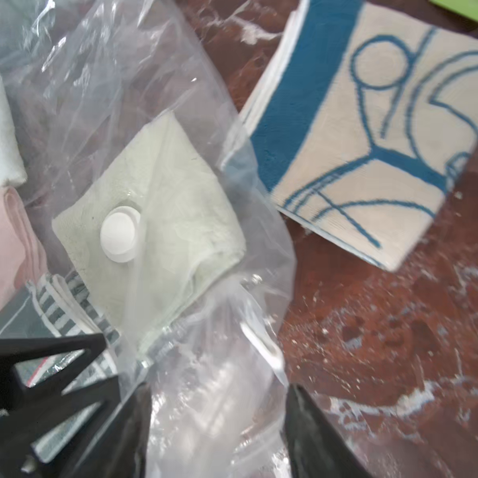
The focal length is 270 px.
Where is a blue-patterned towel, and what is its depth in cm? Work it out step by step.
Pixel: (378, 137)
Endpoints: (269, 64), (462, 169)
Span in the image = √((462 - 269)² + (169 - 64)²) = 220 px
Physical span ≈ 18.9 cm
Distance from the camera = focal length · physical span / span in the image = 270 · 18.9 / 220 = 23.2 cm
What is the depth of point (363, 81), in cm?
23.8
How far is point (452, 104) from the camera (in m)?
0.22
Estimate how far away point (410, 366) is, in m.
0.23
